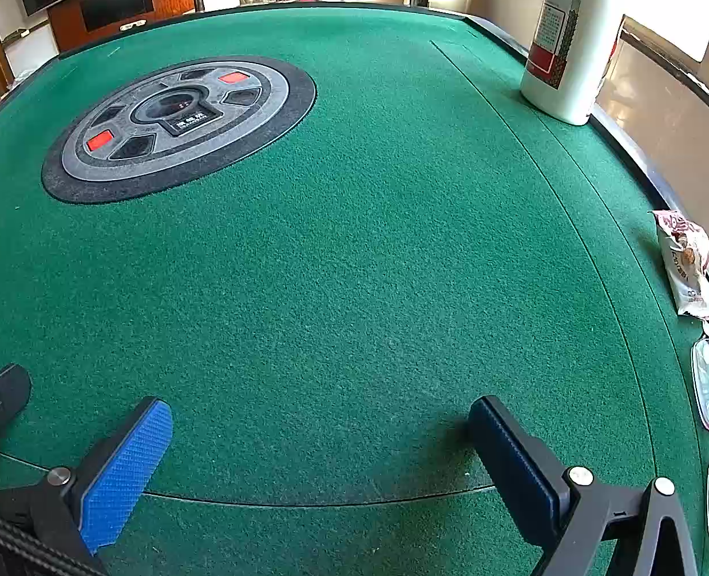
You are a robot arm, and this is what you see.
In this picture, how far from the camera is point 338,234?
=> roughly 16.7 cm
In this picture, how far from the camera is point 172,412?
=> roughly 11.3 cm
In this picture, how far from the camera is point 256,493?
=> roughly 10.2 cm
